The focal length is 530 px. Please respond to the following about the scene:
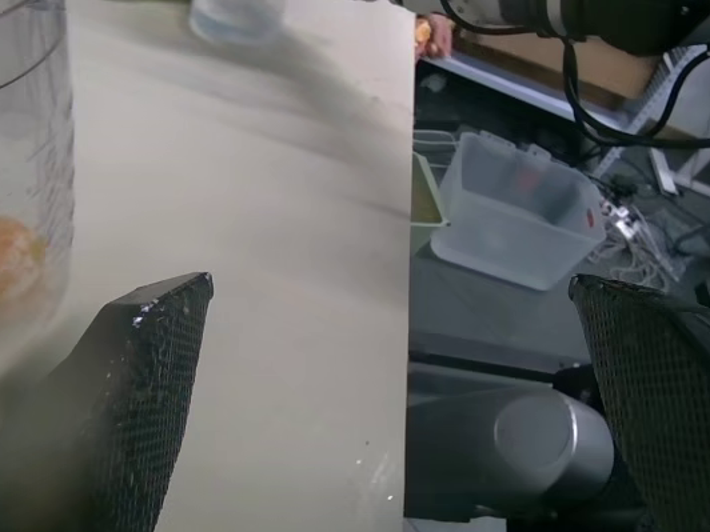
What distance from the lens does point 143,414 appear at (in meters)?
0.066

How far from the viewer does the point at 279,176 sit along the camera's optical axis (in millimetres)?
379

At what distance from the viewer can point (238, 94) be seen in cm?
42.7

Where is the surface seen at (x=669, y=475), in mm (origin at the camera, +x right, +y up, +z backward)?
(43, -29, -72)

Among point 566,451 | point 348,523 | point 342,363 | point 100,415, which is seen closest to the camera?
point 100,415

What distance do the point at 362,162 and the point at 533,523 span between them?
301 millimetres

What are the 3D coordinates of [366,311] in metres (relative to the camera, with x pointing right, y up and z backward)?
(0.006, -0.028, -0.325)

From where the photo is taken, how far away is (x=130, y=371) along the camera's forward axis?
6.3cm

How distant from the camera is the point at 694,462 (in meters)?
0.068

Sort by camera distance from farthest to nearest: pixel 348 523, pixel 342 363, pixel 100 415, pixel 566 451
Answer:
pixel 566 451 → pixel 342 363 → pixel 348 523 → pixel 100 415

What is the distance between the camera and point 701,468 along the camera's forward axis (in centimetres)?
6.7

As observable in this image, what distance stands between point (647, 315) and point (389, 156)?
37.1 cm

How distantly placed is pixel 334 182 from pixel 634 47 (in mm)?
209

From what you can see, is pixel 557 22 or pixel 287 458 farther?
pixel 557 22

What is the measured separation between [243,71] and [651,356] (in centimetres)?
43.7

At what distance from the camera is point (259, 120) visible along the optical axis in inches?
16.23

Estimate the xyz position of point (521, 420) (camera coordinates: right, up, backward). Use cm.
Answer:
(12.1, -11.3, -39.0)

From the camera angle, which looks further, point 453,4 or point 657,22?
point 453,4

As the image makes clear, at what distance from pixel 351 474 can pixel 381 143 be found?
278 millimetres

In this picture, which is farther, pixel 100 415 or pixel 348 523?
pixel 348 523

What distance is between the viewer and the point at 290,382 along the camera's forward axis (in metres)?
0.280

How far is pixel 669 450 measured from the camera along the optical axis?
0.073 meters

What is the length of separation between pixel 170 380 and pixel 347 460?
0.204m
